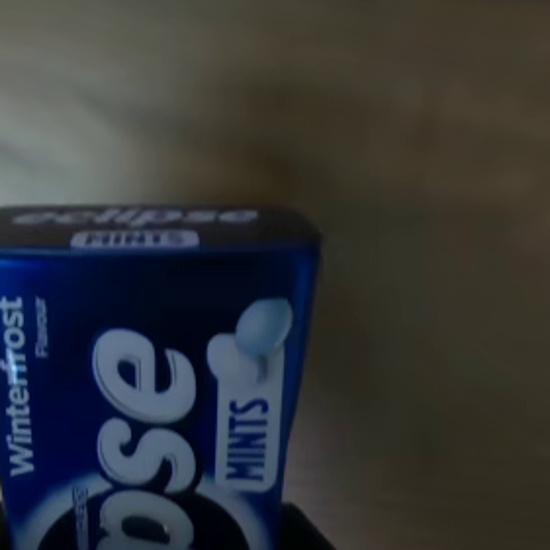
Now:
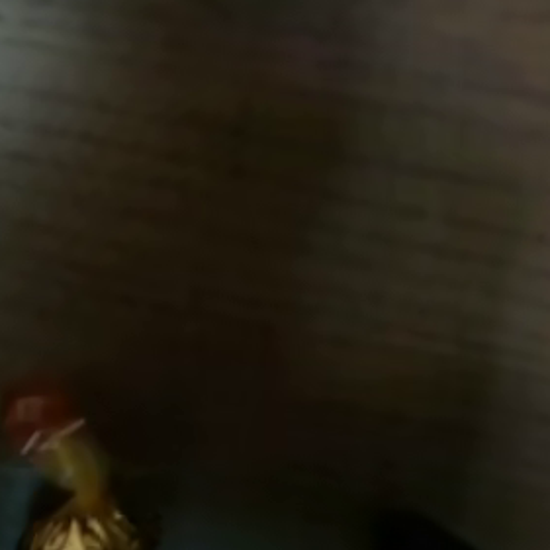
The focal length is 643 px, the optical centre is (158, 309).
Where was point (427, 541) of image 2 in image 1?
on the gripper
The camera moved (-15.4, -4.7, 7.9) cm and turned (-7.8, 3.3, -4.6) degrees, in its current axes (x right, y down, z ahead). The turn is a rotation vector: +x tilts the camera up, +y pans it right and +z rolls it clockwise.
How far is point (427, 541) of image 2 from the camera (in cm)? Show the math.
Same point in image 1: it moves with the camera, so can't triangulate
Depth by eye: about 8.2 cm
